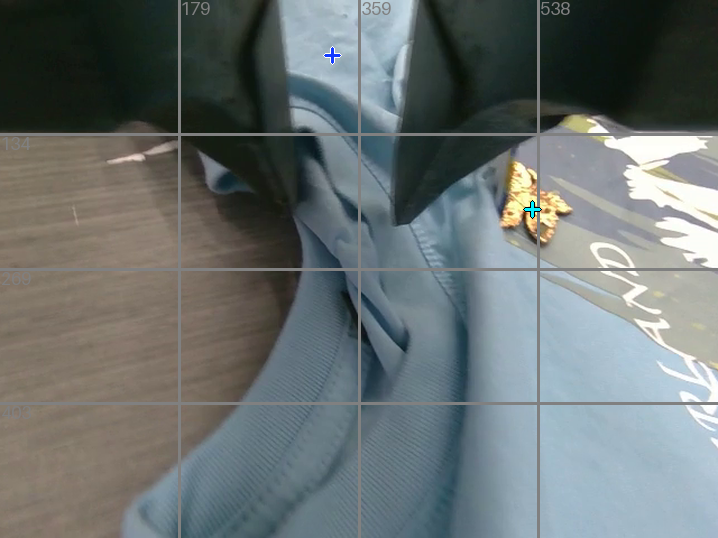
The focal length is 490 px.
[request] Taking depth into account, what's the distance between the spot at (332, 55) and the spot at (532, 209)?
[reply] 101 mm.
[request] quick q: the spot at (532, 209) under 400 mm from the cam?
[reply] Yep.
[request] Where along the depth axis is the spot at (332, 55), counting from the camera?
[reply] 195 mm.
